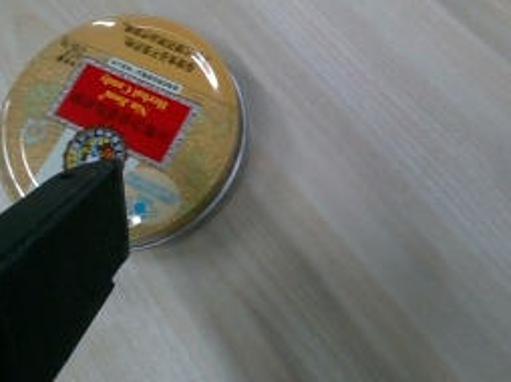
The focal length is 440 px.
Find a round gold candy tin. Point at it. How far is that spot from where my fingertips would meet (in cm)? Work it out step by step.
Where the fingertips would meet: at (327, 165), depth ≈ 11.2 cm
Round gold candy tin: at (125, 93), depth ≈ 12.5 cm
Ahead = object depth − fingertip depth = 12.5 − 11.2 = 1.3 cm
Right of the fingertips ≈ -5.7 cm
Down from the fingertips ≈ -2.0 cm
Total distance = √(ahead² + right² + down²) = √(1.3² + (-5.7)² + (-2.0)²) = 6.2 cm
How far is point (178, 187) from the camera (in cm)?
11.6
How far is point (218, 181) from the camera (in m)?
0.117
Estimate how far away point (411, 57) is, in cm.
15.2
